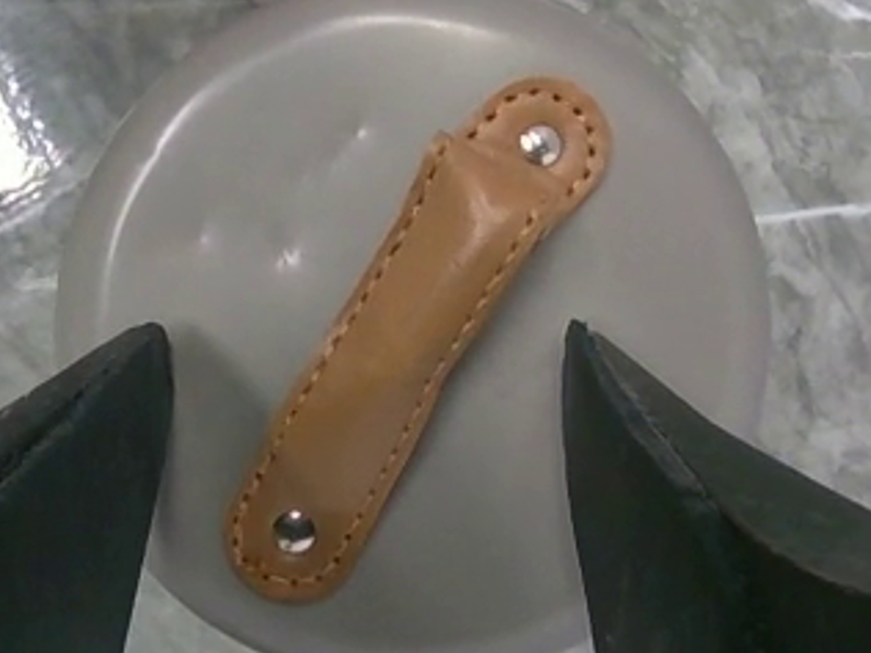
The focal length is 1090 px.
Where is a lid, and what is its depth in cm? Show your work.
Location: (246, 197)
Endpoints: (292, 3), (557, 648)
Span in the image = sqrt((557 - 292)^2 + (648 - 3)^2) = 697 px
Actual span ≈ 10.2 cm
Depth = focal length * actual span / span in the image = 1090 * 10.2 / 697 = 16.0 cm
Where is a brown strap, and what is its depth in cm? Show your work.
Location: (497, 185)
Endpoints: (249, 582), (564, 84)
Span in the image = sqrt((564 - 249)^2 + (582 - 84)^2) = 589 px
Actual span ≈ 8.2 cm
Depth = focal length * actual span / span in the image = 1090 * 8.2 / 589 = 15.2 cm
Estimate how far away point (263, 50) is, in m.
0.155
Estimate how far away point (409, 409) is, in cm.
14.6
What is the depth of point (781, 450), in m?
0.326
